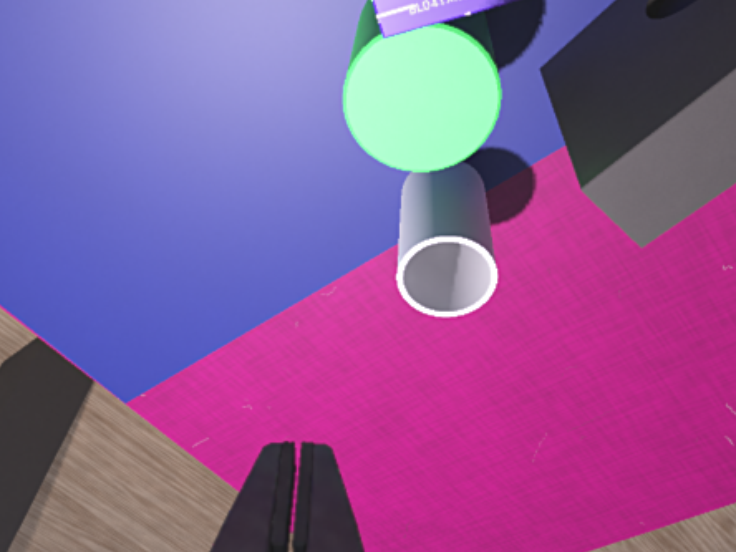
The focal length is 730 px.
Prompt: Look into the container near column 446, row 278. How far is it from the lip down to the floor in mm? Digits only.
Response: 71

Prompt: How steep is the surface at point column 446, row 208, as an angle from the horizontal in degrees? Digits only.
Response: 90

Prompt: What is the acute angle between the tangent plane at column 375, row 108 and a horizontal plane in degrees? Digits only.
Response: 0

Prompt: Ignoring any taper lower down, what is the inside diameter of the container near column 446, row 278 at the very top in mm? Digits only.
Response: 40

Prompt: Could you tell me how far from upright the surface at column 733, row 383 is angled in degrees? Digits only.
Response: 90

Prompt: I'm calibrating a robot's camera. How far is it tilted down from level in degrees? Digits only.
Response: 54

